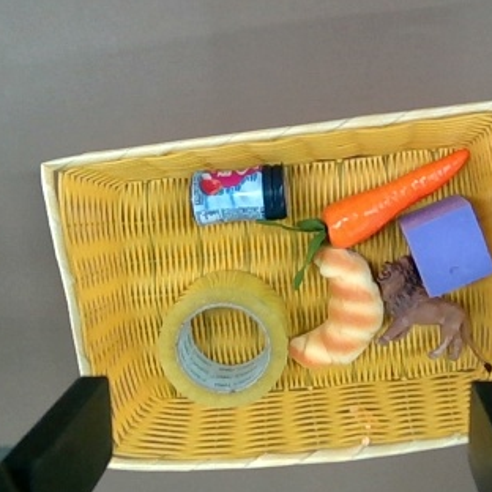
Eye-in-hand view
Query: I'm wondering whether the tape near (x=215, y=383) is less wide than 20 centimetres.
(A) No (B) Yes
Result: B
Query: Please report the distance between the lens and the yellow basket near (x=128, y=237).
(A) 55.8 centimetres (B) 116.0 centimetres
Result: A
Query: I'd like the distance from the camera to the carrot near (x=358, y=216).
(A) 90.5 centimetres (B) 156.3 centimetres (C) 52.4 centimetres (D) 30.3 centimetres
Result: C
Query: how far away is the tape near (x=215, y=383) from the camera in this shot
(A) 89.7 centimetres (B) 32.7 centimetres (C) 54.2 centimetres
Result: C
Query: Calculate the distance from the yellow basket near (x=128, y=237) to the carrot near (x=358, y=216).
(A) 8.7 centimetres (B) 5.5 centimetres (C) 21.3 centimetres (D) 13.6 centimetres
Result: C
